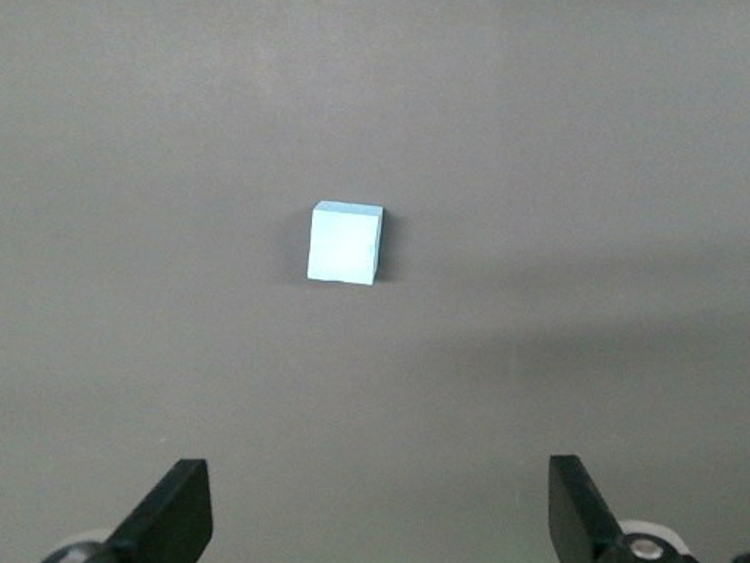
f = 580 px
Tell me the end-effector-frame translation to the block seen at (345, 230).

0.054 metres left / 0.071 metres up / 0.352 metres forward

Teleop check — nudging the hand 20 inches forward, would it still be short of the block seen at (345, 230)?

no

